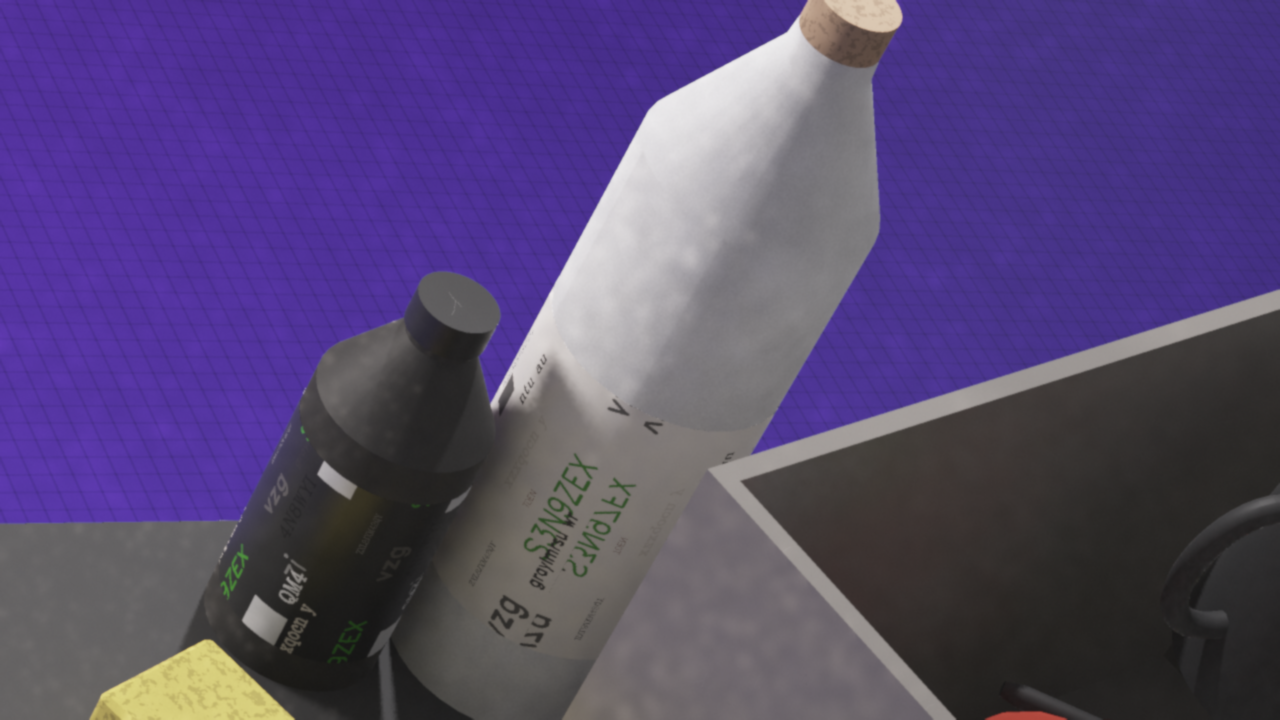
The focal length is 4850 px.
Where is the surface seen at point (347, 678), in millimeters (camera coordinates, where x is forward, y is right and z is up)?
(1712, -103, -112)

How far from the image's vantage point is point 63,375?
9.051 feet

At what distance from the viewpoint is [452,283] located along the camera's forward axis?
64.71 inches

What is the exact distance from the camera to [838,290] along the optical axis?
162.8 cm

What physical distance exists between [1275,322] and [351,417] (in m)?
0.340

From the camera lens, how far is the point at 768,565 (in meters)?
1.514

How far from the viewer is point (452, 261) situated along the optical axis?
2.989m

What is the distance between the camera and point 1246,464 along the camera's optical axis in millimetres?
1825

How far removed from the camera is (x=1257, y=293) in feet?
10.957

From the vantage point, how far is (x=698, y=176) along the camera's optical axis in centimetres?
159.9

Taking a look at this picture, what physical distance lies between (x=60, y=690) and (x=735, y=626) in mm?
263

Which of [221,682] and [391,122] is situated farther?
[391,122]

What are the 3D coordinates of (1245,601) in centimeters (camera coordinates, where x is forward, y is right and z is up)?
(169.9, 21.2, -8.5)

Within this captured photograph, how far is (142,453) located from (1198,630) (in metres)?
1.142

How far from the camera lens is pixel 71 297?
9.228ft

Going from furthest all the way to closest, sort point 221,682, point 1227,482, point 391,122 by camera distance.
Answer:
point 391,122
point 1227,482
point 221,682

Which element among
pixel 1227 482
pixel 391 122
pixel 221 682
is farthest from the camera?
pixel 391 122

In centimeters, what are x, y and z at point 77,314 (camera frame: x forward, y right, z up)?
(280.4, -32.5, 2.6)

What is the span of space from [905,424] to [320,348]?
131.8 cm

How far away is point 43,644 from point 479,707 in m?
0.162

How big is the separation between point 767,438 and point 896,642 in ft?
4.168

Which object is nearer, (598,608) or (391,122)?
(598,608)

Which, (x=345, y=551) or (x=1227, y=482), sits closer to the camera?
(x=345, y=551)
